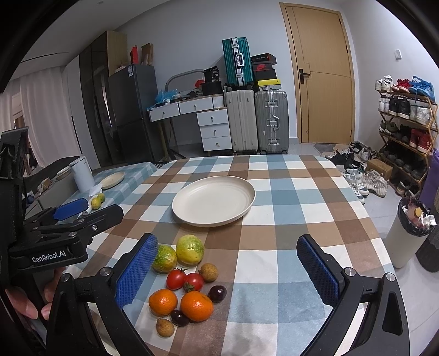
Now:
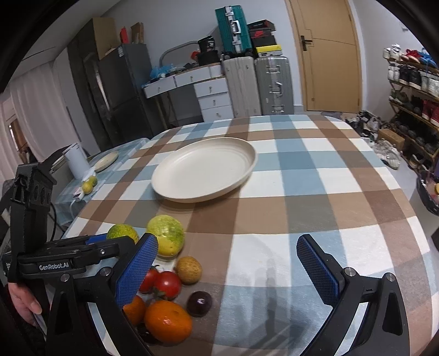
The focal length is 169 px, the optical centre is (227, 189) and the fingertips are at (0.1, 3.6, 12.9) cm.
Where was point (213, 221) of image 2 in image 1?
[223, 241]
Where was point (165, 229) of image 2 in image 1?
[193, 244]
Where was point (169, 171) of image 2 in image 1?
[186, 200]
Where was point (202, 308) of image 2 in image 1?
[220, 296]
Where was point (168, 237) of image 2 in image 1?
[195, 250]
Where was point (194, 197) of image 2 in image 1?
[209, 223]
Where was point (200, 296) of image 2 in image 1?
[219, 288]
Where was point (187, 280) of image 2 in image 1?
[208, 278]
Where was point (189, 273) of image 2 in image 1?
[211, 274]
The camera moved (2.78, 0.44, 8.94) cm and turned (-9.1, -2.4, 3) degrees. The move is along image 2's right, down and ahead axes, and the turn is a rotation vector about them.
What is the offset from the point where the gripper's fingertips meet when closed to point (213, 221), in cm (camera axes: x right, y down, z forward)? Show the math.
Match in image 1: (223, 241)
Lens distortion: small
Without the rotation = (223, 241) rotated by (9.1, 2.4, -3) degrees = (232, 213)
Parallax in x = 232 - 213 = 19 px
Pixels from centre = 232 - 227 = 5 px
Depth = (focal length * move right - pixels from centre * move ahead) / parallax = (169 * 2.78 - 5 * 8.94) / 19 = (469.82 - 44.7) / 19 = 425.12 / 19 = 22.4 cm
Right of the camera: about -1.9 cm
Down from the camera: about 4.4 cm
From the fingertips = (right, down, depth) - fingertips = (-1.9, 4.4, 22.4) - (0.1, 3.6, 12.9) = (-2.0, 0.8, 9.5) cm
Would closing now pinch that exact spot? no
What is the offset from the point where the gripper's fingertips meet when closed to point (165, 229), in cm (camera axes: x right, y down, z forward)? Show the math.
Match in image 1: (193, 244)
Lens distortion: small
Without the rotation = (193, 244) rotated by (9.1, 2.4, -3) degrees = (204, 217)
Parallax in x = 204 - 165 = 39 px
Pixels from centre = 204 - 227 = -23 px
Depth = (focal length * move right - pixels from centre * move ahead) / parallax = (169 * 2.78 - (-23) * 8.94) / 39 = (469.82 - (-205.62)) / 39 = 675.44 / 39 = 17.3 cm
Right of the camera: about -6.8 cm
Down from the camera: about 4.4 cm
From the fingertips = (right, down, depth) - fingertips = (-6.8, 4.4, 17.3) - (0.1, 3.6, 12.9) = (-6.9, 0.8, 4.4) cm
Would closing now pinch that exact spot? no
